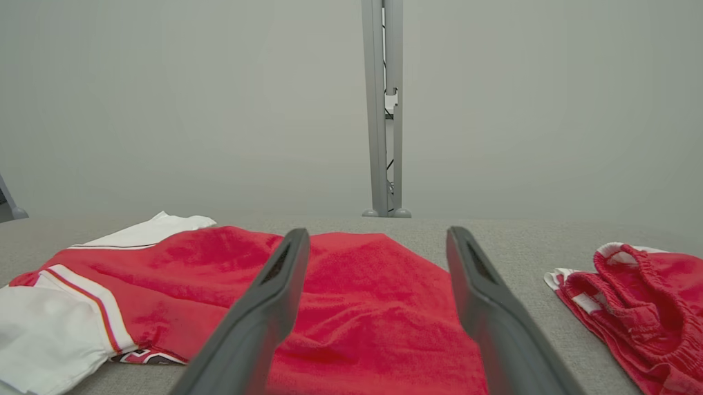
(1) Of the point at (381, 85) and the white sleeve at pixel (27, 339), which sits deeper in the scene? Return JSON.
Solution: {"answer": "point at (381, 85)"}
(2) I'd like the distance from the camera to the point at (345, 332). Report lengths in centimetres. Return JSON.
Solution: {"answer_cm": 22.9}
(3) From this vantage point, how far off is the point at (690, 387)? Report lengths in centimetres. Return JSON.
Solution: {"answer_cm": 17.7}
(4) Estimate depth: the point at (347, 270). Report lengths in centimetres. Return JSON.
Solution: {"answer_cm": 31.4}
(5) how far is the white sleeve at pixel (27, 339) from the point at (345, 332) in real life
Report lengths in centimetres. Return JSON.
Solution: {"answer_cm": 23.0}
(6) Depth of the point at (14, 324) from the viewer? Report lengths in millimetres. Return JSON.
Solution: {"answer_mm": 262}
